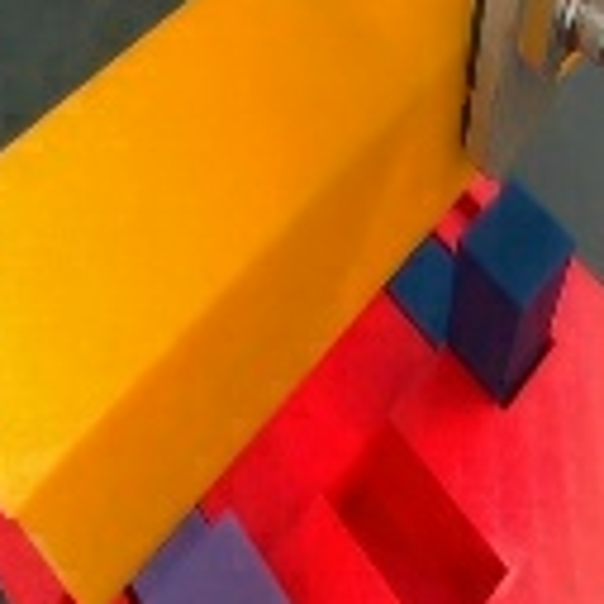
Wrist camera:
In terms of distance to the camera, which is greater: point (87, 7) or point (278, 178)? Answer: point (87, 7)
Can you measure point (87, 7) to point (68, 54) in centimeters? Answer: approximately 2.3cm
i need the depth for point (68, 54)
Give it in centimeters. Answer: approximately 41.7cm
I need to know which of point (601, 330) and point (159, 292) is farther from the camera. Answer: point (601, 330)
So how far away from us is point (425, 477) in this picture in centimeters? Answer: approximately 28.8cm
